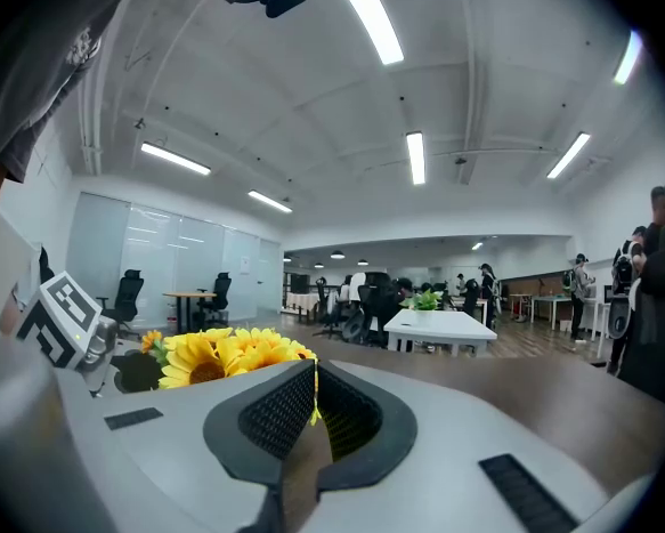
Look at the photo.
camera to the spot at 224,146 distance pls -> 2642 mm
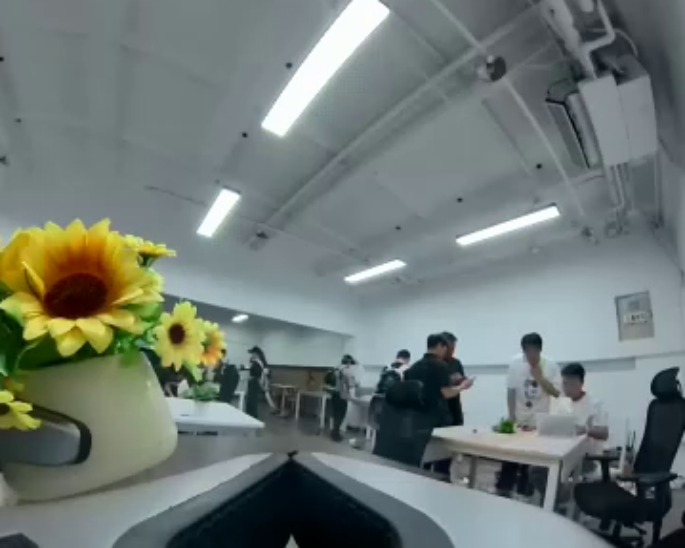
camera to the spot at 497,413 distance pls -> 3967 mm
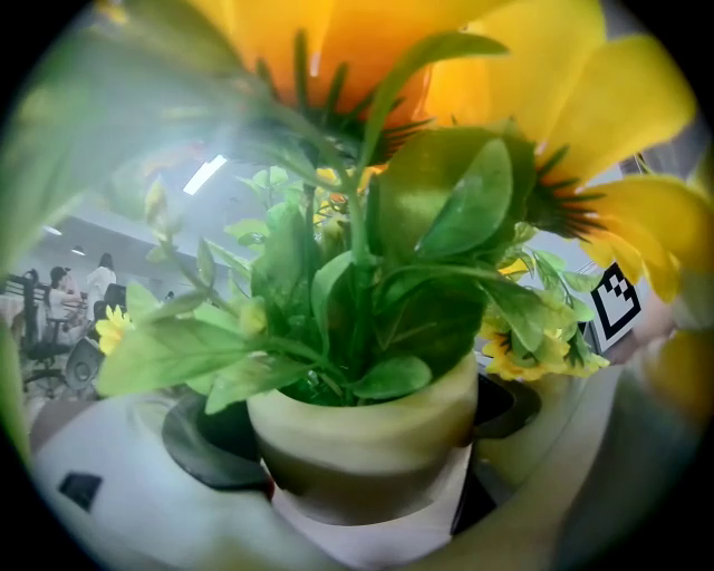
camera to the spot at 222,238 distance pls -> 3400 mm
